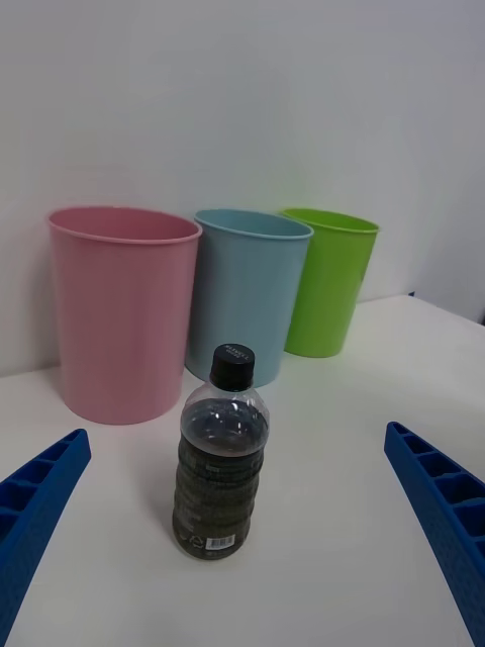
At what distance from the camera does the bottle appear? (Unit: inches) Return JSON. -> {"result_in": 11.1}
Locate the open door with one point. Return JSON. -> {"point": null}
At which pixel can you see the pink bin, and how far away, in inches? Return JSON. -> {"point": [121, 314], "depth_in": 16.1}
